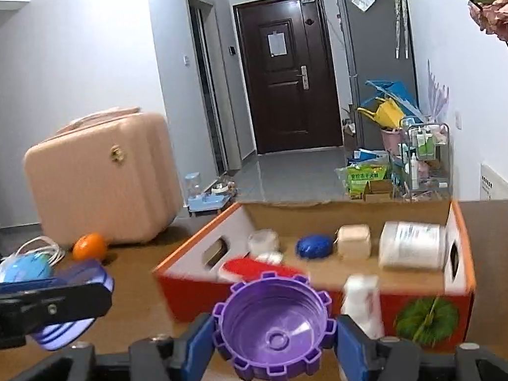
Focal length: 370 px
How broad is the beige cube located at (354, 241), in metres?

0.047 metres

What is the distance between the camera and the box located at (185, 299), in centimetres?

39.3 centimetres

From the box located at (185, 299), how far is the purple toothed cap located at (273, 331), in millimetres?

268 millimetres

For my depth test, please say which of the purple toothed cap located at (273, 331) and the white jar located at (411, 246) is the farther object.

the white jar

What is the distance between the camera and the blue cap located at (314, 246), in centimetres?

51.2 centimetres

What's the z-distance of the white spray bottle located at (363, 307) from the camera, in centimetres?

26.9 centimetres

